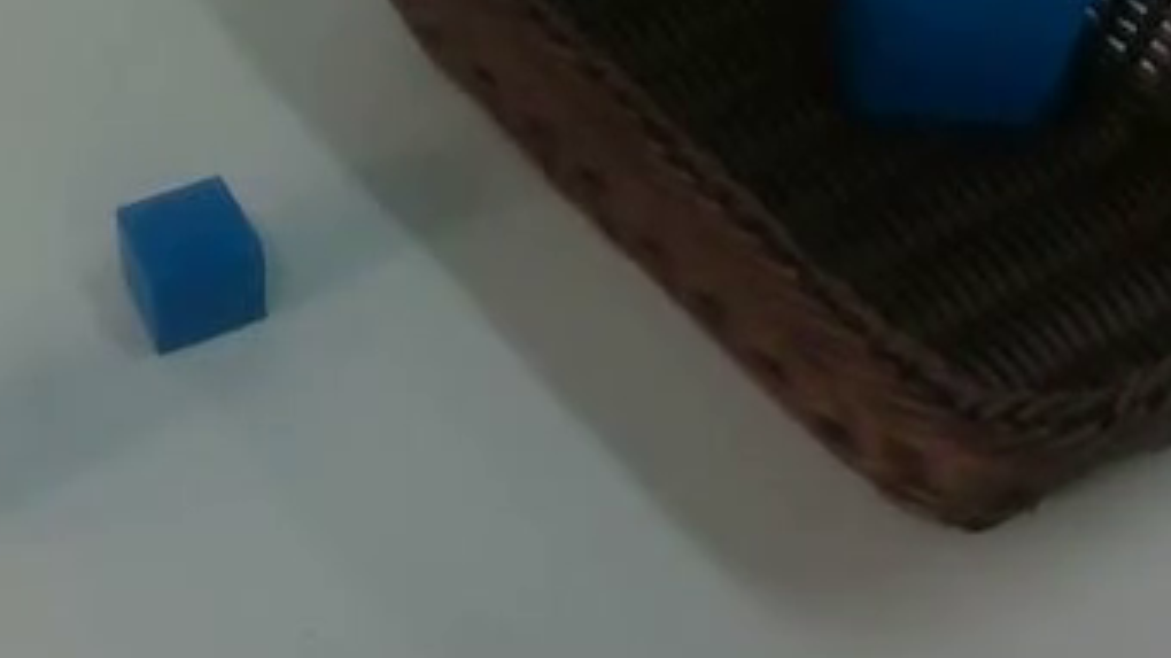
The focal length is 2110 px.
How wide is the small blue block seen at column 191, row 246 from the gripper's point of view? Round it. 3 centimeters.
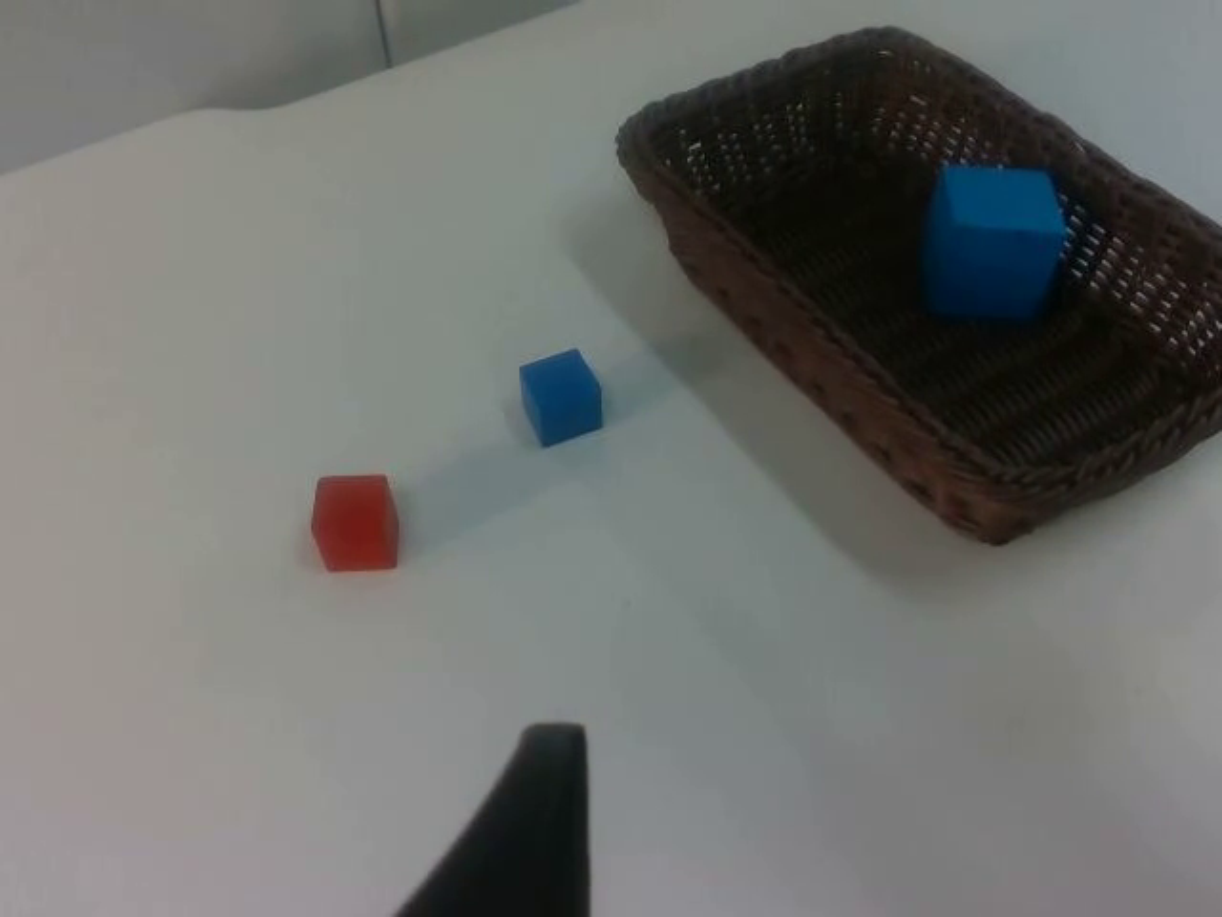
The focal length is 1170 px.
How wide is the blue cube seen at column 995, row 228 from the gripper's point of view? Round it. 6 centimeters.
